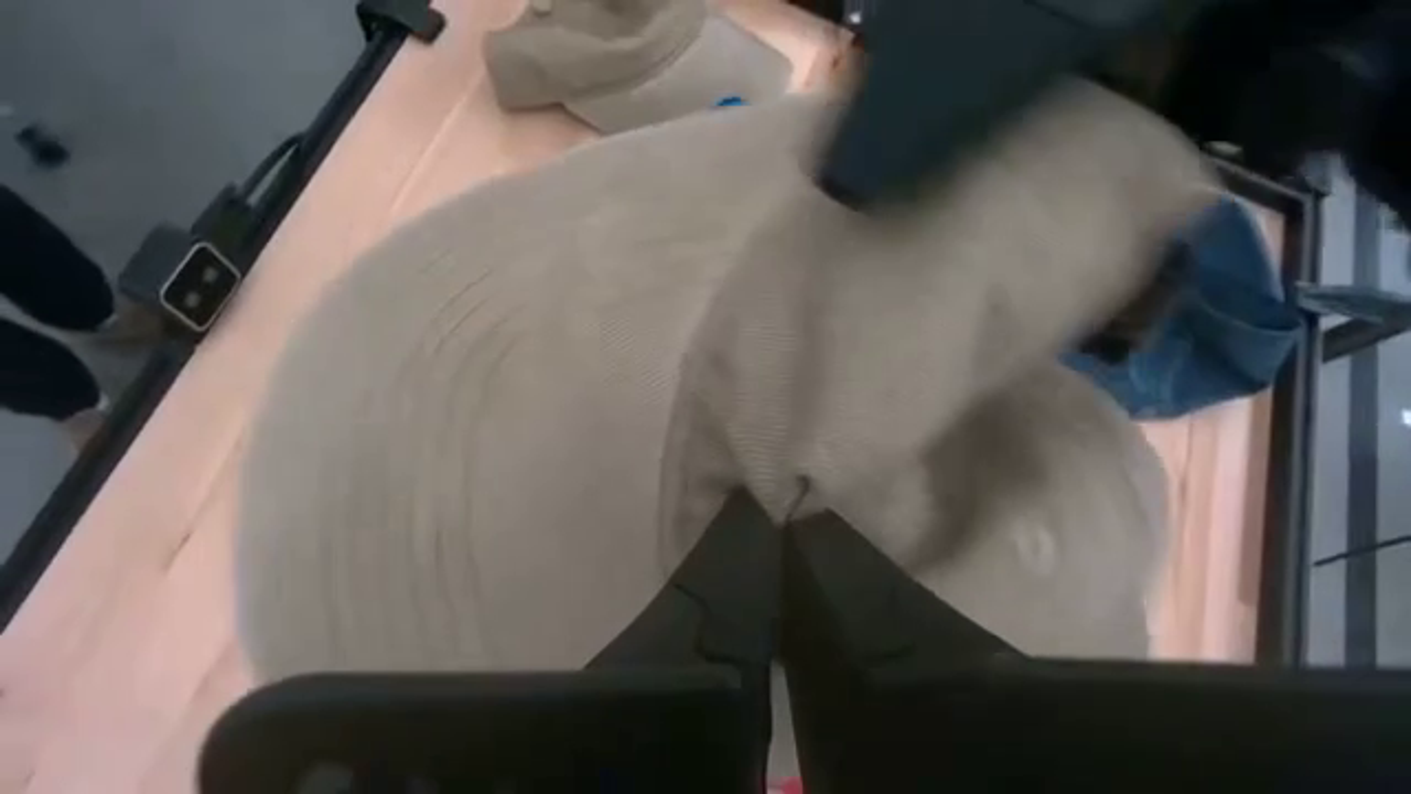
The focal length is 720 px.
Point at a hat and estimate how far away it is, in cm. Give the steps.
Location: (640, 62)
Endpoints: (488, 66), (790, 66)
Size in pixels = 790 - 488 = 302 px
Actual size ≈ 22.0 cm
Distance = focal length · actual size / size in pixels = 720 · 22.0 / 302 = 52.5 cm
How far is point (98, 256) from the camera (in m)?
1.239
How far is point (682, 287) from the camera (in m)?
0.131
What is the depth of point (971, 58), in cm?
10.5
